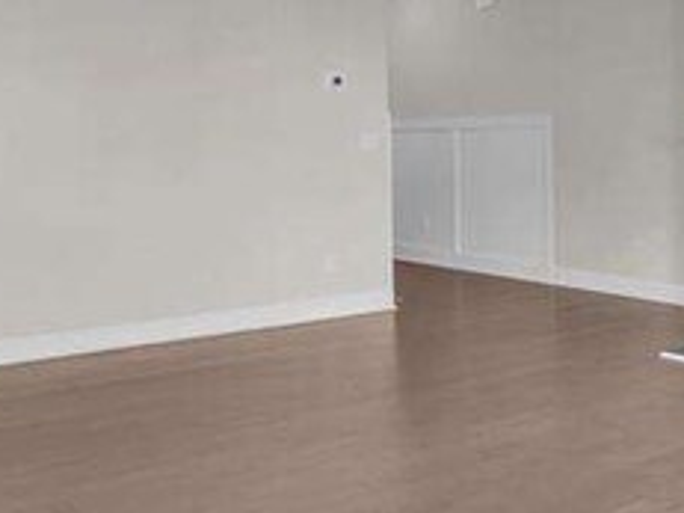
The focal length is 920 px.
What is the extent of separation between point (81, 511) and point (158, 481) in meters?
0.29

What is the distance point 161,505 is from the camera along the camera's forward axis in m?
3.34

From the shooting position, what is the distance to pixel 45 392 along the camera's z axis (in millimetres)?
4940

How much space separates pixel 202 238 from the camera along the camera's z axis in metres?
6.08

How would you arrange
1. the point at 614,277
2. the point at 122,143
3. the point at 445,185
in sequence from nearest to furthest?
the point at 122,143 < the point at 614,277 < the point at 445,185

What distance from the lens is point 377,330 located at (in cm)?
602

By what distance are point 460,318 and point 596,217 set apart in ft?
5.13

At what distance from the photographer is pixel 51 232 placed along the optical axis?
18.6 feet

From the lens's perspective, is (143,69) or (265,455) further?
(143,69)

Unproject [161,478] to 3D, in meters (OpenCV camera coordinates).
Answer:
(-0.59, 0.76, 3.60)

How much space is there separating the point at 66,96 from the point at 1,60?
0.37 m

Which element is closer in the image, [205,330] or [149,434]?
[149,434]

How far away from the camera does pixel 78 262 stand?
18.9 feet

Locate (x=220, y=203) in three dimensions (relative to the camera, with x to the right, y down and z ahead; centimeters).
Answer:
(-71, -36, 612)

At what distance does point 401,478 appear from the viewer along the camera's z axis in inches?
132

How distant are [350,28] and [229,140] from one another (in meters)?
1.18

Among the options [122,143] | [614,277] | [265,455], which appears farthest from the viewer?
[614,277]

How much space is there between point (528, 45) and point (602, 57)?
0.90 m

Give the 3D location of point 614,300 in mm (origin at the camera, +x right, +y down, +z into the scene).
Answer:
(1986, 337, 6556)

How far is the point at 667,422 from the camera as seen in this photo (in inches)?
145

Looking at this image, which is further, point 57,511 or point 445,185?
point 445,185

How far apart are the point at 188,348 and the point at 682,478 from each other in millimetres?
3374

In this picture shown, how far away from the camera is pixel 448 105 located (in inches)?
340
